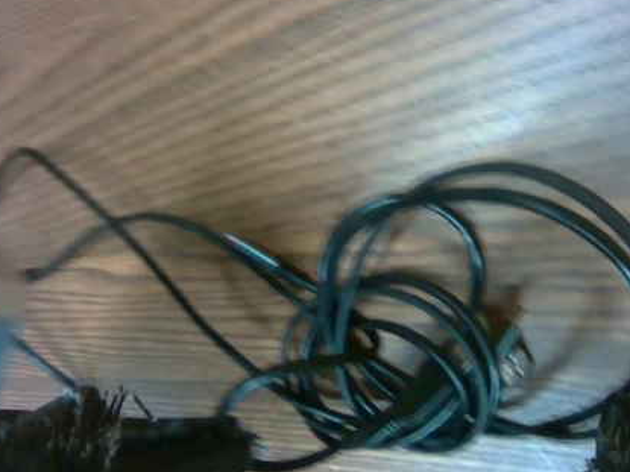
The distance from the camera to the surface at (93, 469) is 95 mm.
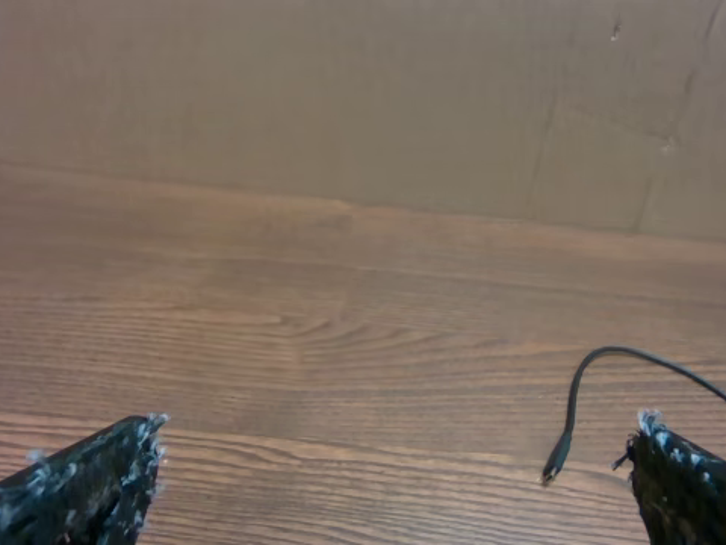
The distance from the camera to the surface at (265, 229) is 540 mm.
